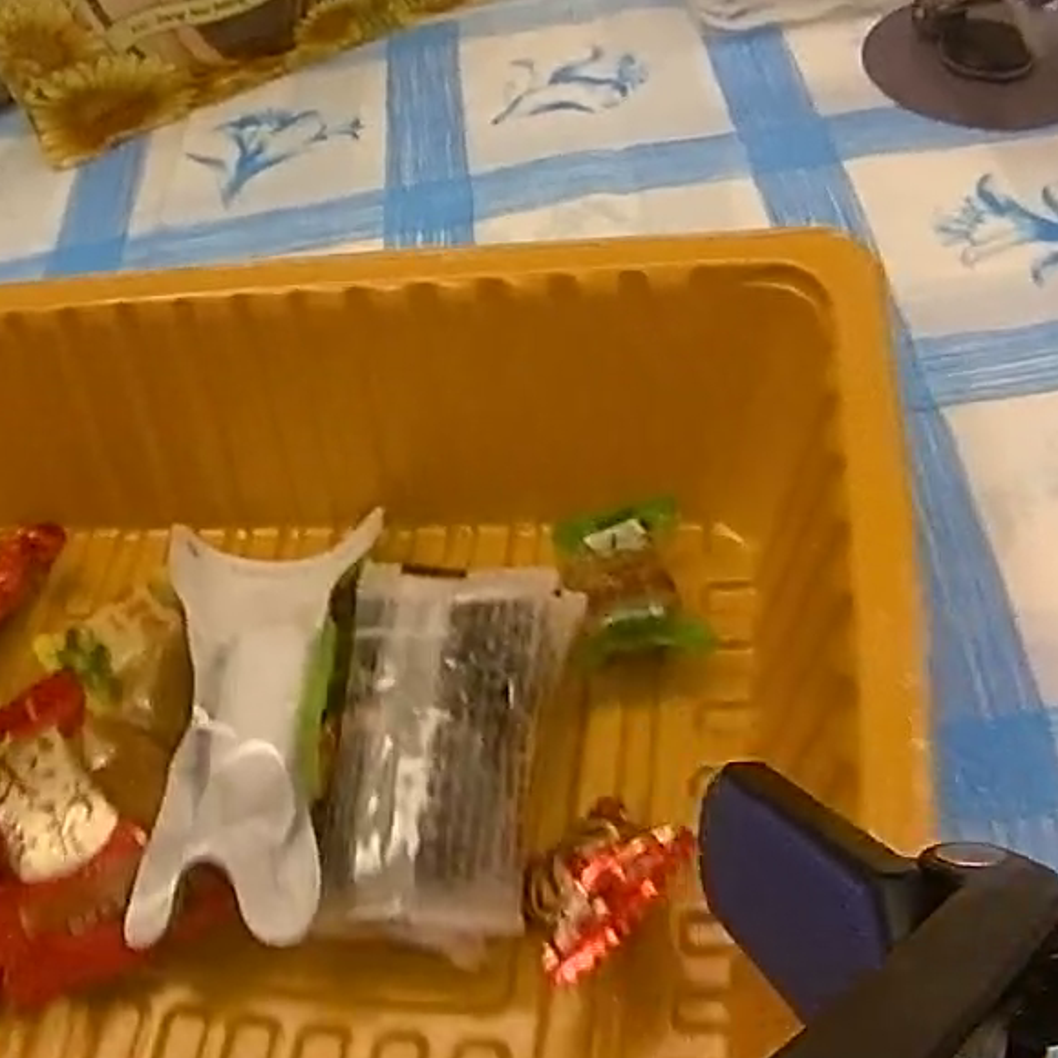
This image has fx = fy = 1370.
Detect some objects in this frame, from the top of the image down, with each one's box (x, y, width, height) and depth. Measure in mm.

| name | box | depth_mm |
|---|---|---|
| clear plastic snack packet | [320, 566, 265, 388] | 276 |
| clear plastic snack packet | [33, 581, 152, 157] | 308 |
| red wrapped candy | [524, 799, 170, 190] | 226 |

